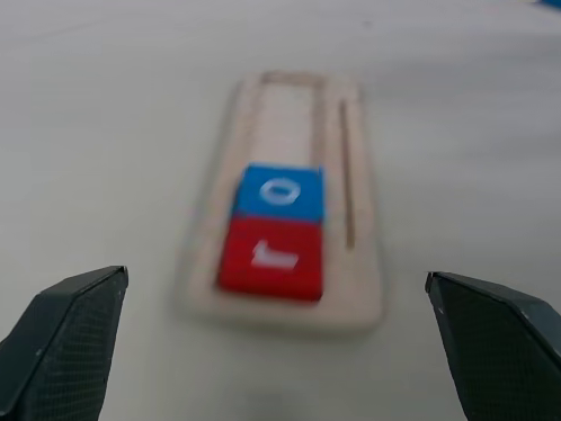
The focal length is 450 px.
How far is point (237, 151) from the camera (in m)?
0.211
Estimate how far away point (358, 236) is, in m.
0.172
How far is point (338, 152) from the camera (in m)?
0.214
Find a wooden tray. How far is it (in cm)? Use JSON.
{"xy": [295, 118], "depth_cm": 23.5}
